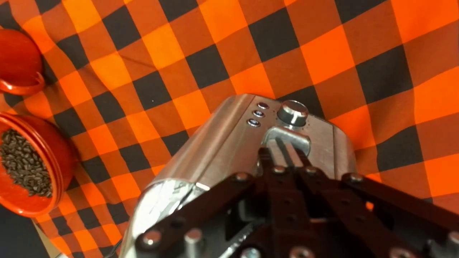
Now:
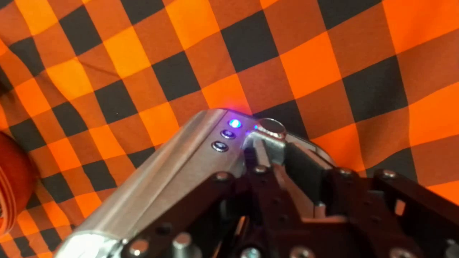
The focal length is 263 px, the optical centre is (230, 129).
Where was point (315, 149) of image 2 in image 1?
[333, 128]
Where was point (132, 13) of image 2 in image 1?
[169, 11]
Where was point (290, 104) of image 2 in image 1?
[309, 89]
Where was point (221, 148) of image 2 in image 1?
[254, 124]
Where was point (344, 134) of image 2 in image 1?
[357, 114]
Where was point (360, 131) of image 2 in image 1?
[371, 111]
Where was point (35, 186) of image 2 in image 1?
[75, 169]
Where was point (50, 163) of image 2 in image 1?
[89, 148]
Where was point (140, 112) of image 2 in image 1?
[173, 99]
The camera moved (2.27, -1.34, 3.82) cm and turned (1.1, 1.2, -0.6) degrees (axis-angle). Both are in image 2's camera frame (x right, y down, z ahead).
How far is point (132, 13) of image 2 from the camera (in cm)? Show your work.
Match in image 1: (169, 11)
Lens distortion: small
With the camera's turn undone = (169, 11) rotated by (-1.1, -1.2, 0.6) degrees = (165, 16)
Parallax in x = 165 - 132 = 33 px
Pixels from centre = 165 - 230 = -65 px
Depth = (focal length * move right - pixels from centre * move ahead) / parallax = (263 * 2.27 - (-65) * 3.82) / 33 = (597.01 - (-248.3)) / 33 = 845.31 / 33 = 25.6 cm
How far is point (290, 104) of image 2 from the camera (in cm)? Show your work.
Match in image 1: (309, 89)
Lens distortion: small
With the camera's turn undone = (309, 89) rotated by (-1.1, -1.2, 0.6) degrees = (303, 95)
Parallax in x = 303 - 290 = 13 px
Pixels from centre = 303 - 230 = 73 px
Depth = (focal length * move right - pixels from centre * move ahead) / parallax = (263 * 2.27 - 73 * 3.82) / 13 = (597.01 - 278.86) / 13 = 318.15 / 13 = 24.5 cm
